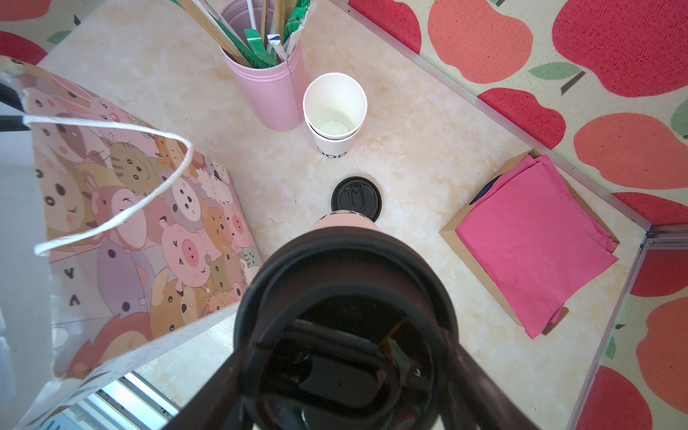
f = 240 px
Give the 3D distance separating the black lid @ (356, 200) and pixel (169, 161). (Unit: metres) 0.263 metres
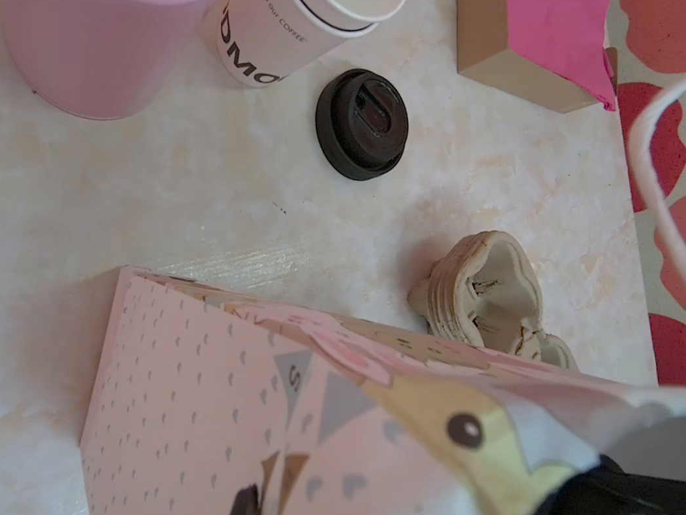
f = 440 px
Give the 3D distance separating pixel (10, 101) and the loose black lid @ (364, 124). (Unit: metres) 0.261 metres
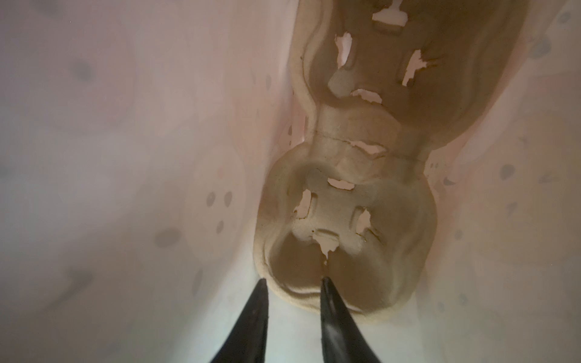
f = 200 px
Give the 3D distance separating pixel (327, 300) and pixel (233, 334). (Unit: metres) 0.035 metres
